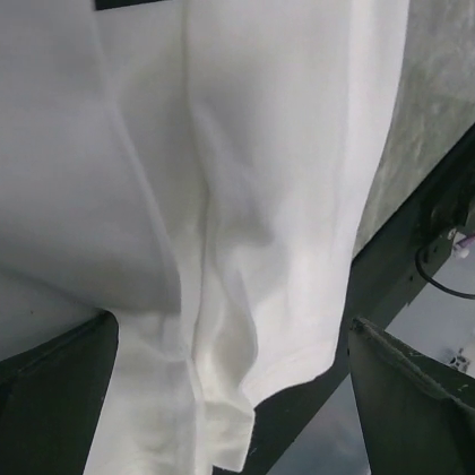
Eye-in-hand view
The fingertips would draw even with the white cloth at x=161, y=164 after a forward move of 3.3 cm.
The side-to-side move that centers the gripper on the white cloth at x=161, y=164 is 2.1 cm left.
